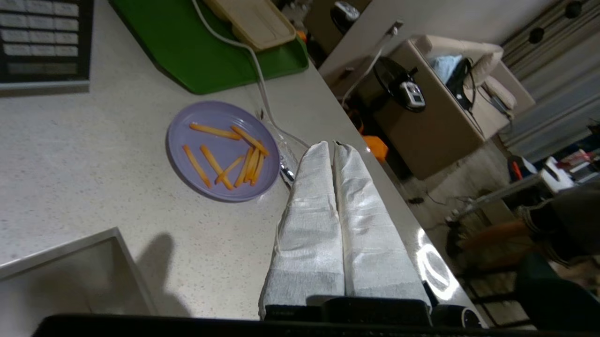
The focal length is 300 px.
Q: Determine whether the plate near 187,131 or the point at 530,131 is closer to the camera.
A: The plate near 187,131.
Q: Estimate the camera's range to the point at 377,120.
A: It's roughly 5.1 ft from the lens.
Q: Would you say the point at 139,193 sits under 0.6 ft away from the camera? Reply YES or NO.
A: NO
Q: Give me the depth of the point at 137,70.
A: About 1.7 ft.
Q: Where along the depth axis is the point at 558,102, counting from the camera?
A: 6.2 ft or so.
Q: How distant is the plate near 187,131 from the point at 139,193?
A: I get 0.4 ft.
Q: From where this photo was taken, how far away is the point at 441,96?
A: 4.3 ft, roughly.
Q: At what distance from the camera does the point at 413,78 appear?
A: I'd say 4.4 ft.
